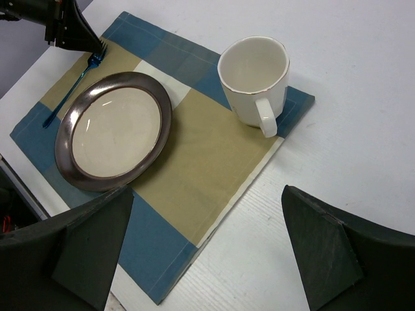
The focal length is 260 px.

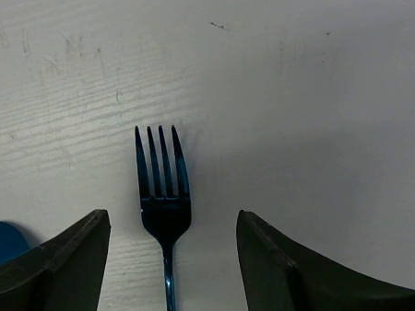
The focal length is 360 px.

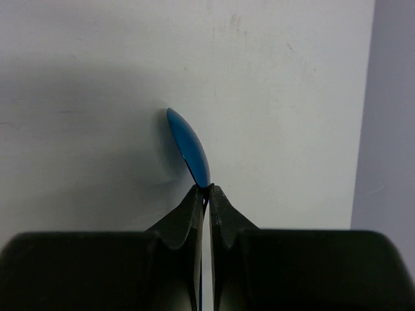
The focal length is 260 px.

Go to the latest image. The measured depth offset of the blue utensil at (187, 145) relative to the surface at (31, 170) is 3 centimetres.
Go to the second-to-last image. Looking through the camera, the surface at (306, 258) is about 9 centimetres away.
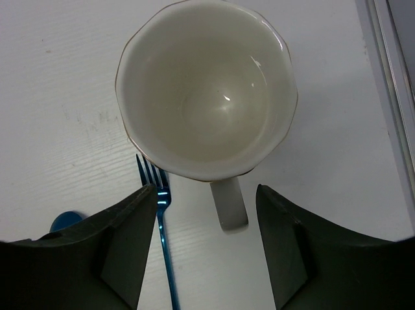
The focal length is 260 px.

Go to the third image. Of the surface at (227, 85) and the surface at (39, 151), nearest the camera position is the surface at (39, 151).
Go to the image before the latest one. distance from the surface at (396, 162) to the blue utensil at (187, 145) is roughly 36 centimetres
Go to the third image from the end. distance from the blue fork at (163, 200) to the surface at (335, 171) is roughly 8 centimetres
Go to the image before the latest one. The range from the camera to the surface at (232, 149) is 18 centimetres.
